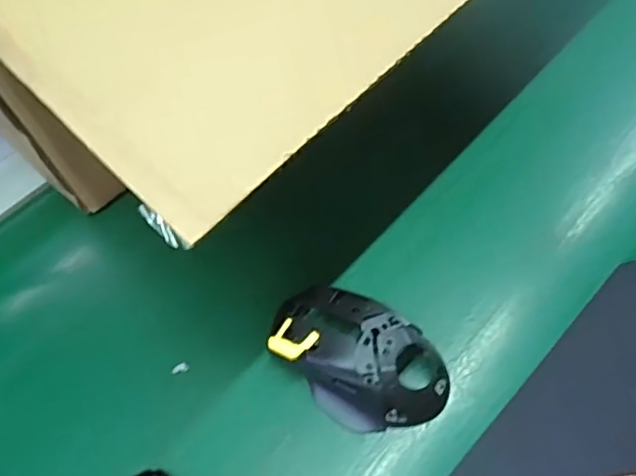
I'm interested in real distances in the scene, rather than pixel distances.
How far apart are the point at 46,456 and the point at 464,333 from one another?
40.1 centimetres

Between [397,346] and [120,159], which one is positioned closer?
[120,159]

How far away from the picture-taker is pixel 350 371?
33.1 cm

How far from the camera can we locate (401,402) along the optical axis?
33.4 centimetres

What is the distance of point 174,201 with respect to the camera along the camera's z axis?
255 millimetres

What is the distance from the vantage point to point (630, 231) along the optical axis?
0.390 metres

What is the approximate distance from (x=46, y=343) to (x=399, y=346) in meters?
0.331

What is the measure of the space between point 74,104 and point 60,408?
0.349m

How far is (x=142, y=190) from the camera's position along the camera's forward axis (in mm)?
254

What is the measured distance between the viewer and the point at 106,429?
1.776 feet

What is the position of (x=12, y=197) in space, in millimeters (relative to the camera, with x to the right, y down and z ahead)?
(-248, -33, 467)

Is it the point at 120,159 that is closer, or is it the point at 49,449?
the point at 120,159

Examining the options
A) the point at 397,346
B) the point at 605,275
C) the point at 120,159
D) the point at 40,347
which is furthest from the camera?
the point at 40,347

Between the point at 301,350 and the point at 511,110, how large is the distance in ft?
0.913

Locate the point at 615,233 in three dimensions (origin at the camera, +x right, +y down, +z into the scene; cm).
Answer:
(21.1, -0.3, 39.2)

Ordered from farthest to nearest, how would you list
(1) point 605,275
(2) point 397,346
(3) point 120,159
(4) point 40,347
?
(4) point 40,347 → (1) point 605,275 → (2) point 397,346 → (3) point 120,159

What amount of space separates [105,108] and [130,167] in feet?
0.112

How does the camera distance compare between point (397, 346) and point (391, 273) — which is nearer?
point (397, 346)

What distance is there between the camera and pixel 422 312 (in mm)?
382

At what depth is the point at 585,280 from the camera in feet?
1.215

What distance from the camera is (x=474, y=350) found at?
1.175 feet

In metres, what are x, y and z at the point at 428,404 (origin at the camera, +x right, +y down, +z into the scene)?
(0.067, 0.100, 0.336)

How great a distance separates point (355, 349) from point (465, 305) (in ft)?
0.296
